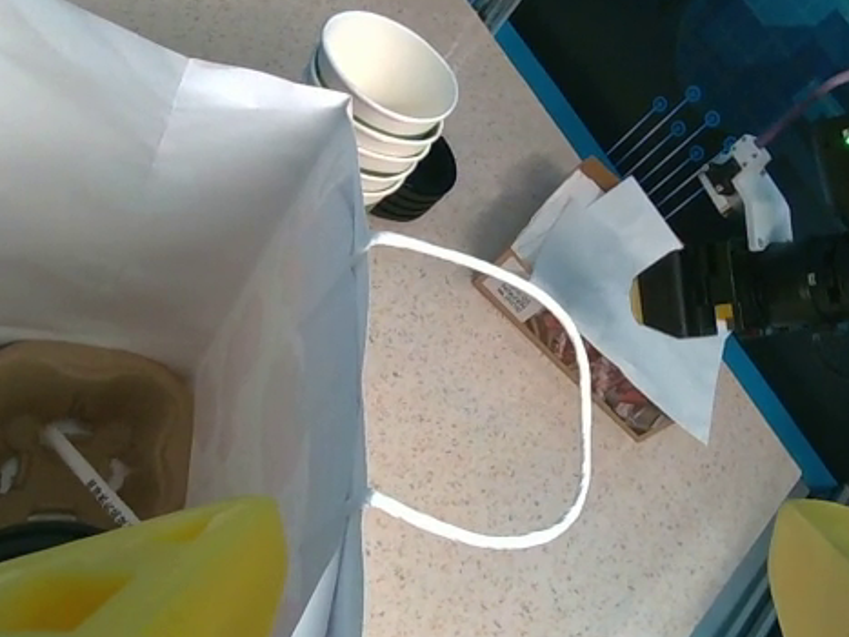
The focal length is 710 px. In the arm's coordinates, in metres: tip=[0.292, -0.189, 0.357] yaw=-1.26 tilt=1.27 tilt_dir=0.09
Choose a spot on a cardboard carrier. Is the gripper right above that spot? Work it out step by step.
Cardboard carrier: at (62, 421)
Going straight down, the gripper lands: below the image
Error right in the image ≈ -0.066 m
Error up in the image ≈ 0.150 m
Image right, in the arm's axes = (cos(yaw), sin(yaw)) = (cos(-1.26), sin(-1.26)) = (0.306, -0.952)
Image up, in the arm's axes = (-sin(yaw), cos(yaw)) = (0.952, 0.306)
Move = error right × image right + error up × image up = -0.066 × (0.306, -0.952) + 0.150 × (0.952, 0.306) = (0.123, 0.109) m
New position = tip + move = (0.292, -0.189) + (0.123, 0.109) = (0.415, -0.080) m
Distance to move = √(0.123² + 0.109²) = 0.164 m
Lined up (within 0.02 m)? 0.164 ≥ 0.02, so no
